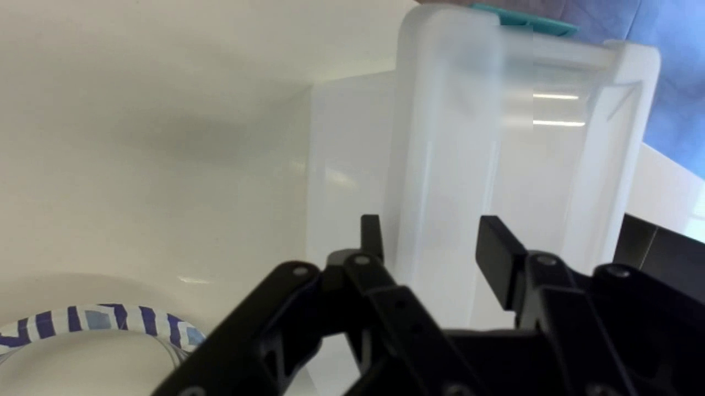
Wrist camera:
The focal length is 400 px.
When you look at this picture and think about how far things are from the camera, which would you say is nearer, the surface at <64, 56> or the surface at <662, 202>? -> Closer: the surface at <64, 56>
When you look at this picture and think about how far things are from the camera, which would you say is nearer, the surface at <151, 270> or the surface at <673, 251>? -> Closer: the surface at <151, 270>
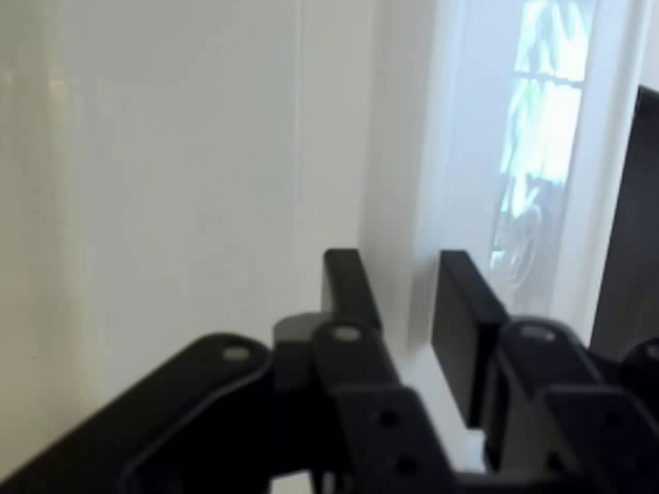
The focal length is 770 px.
When you look at this picture and think about how far things are from the camera, which would you say is nearer, the surface at <385, 239> or the surface at <50, 468>? -> Closer: the surface at <50, 468>
When you look at this picture and think about how far things are from the camera, which would you say is nearer, the surface at <264, 363> or the surface at <212, 5>? -> Closer: the surface at <264, 363>
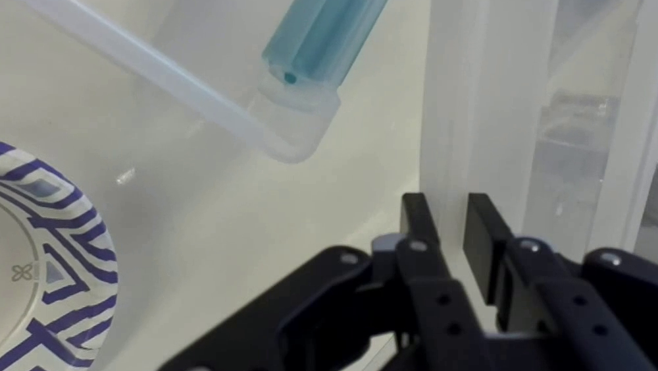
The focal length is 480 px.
When you look at this picture and think about how far things are from the camera, which would you say is nearer, the surface at <136, 69> or the surface at <176, 253>? -> Closer: the surface at <136, 69>
When you look at this picture and think about how far things are from the camera, which would you say is nearer, the surface at <202, 105> or the surface at <357, 267>? -> Closer: the surface at <357, 267>
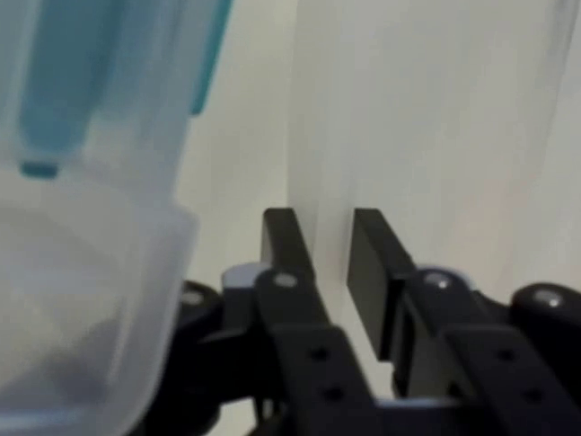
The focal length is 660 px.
When you look at this picture and think about how far things are from the camera, which would you say is nearer, the surface at <161, 54> or the surface at <293, 244>? -> Closer: the surface at <161, 54>
When you look at this picture and think about how far things are from the camera, which would you say is nearer, the surface at <228, 174> or the surface at <43, 19>? -> Closer: the surface at <43, 19>
